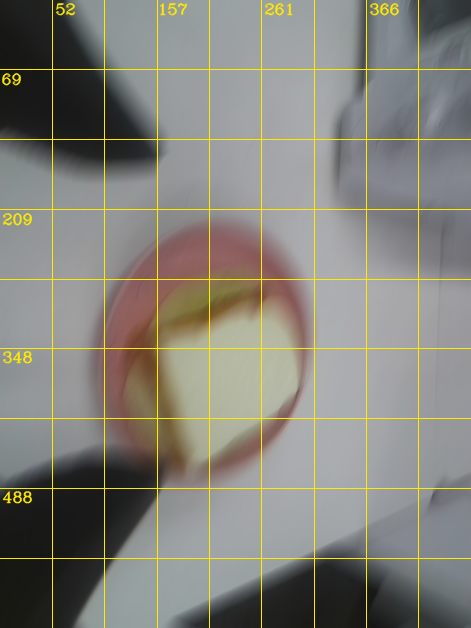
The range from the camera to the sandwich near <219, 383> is 37.5 centimeters.
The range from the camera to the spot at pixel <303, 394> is 51.2 centimeters.
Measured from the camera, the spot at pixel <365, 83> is 55.9 centimeters away.
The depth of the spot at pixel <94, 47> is 35.9 centimeters.
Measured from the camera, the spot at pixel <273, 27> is 47.1 centimeters away.
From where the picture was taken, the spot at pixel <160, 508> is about 40.5 centimeters away.
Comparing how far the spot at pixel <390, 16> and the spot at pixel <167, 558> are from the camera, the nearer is the spot at pixel <167, 558>.
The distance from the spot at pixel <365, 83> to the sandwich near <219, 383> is 39.4 centimeters.
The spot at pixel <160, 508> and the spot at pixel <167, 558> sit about 4.5 centimeters from each other.
